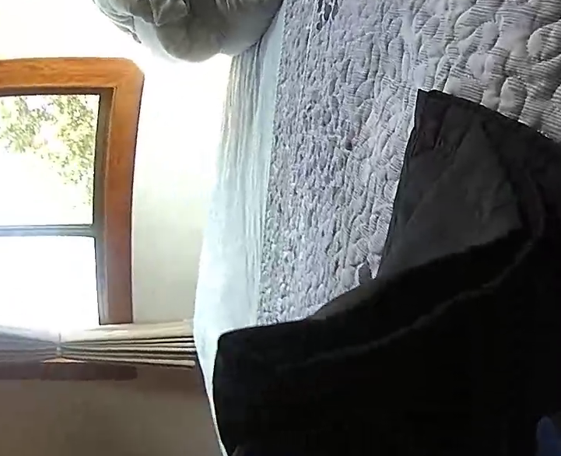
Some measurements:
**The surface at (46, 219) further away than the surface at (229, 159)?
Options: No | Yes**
Yes

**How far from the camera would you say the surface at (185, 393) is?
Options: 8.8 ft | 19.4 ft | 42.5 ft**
8.8 ft

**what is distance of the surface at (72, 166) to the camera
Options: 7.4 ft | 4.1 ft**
7.4 ft

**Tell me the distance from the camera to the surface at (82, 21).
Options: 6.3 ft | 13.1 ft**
6.3 ft

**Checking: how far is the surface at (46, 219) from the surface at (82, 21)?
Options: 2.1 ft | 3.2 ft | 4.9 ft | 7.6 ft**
3.2 ft

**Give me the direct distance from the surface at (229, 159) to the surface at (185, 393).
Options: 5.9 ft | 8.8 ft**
5.9 ft

